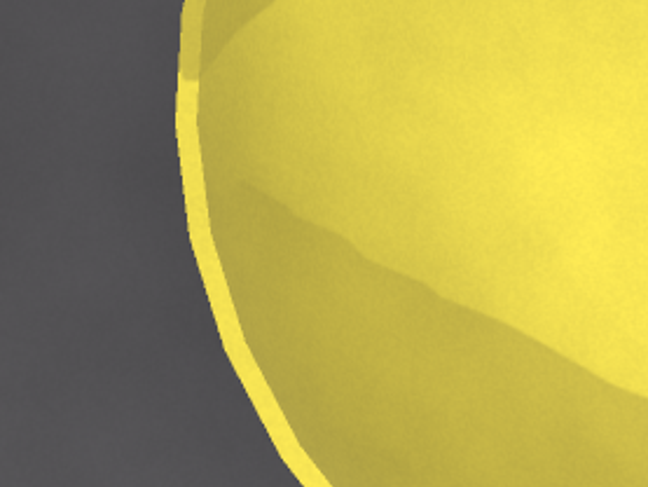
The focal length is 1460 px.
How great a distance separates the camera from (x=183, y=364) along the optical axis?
0.819 feet

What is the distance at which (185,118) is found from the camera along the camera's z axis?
0.212 m

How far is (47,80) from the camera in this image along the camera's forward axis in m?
0.259

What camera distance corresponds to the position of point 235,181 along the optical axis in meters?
0.218
